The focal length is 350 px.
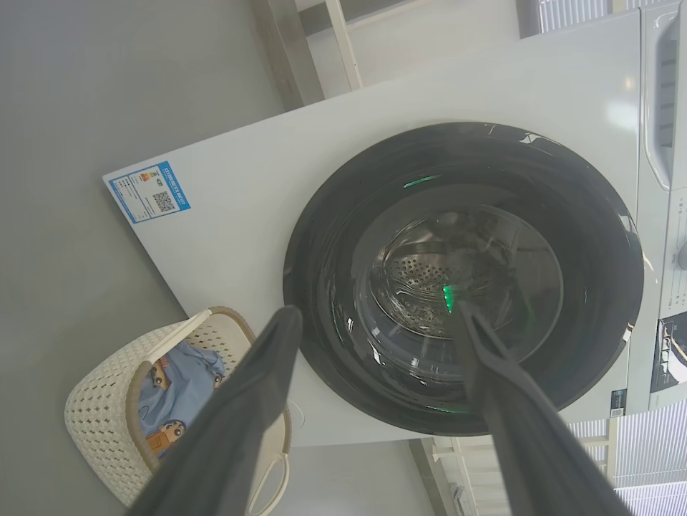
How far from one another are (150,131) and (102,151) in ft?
0.401

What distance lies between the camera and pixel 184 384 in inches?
18.79

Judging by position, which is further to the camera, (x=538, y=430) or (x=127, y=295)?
(x=127, y=295)

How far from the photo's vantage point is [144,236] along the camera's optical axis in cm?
55.9

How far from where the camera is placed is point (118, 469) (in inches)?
15.83

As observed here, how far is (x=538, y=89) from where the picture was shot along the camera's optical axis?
0.364m

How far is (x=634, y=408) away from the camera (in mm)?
515

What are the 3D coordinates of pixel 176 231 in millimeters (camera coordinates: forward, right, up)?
(542, -240, 36)

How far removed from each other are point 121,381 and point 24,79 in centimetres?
40.8

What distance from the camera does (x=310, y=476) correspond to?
89.8 cm

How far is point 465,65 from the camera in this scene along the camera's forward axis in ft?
1.223

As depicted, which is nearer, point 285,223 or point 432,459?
point 285,223

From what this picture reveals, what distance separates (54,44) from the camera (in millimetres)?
539

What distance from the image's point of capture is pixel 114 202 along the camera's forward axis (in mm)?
571

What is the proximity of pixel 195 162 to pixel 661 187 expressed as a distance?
583 millimetres

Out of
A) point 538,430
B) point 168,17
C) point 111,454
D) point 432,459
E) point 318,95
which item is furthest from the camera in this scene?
point 432,459

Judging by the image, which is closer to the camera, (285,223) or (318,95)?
(285,223)

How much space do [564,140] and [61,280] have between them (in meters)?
0.630

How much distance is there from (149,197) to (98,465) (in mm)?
340

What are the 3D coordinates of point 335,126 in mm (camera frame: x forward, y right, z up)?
(429, -9, 154)

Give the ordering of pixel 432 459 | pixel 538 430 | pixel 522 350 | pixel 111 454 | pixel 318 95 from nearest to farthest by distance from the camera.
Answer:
pixel 538 430 < pixel 111 454 < pixel 522 350 < pixel 318 95 < pixel 432 459

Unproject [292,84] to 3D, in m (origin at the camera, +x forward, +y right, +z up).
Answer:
(1.136, -0.155, 0.532)

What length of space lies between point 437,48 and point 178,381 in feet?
4.035
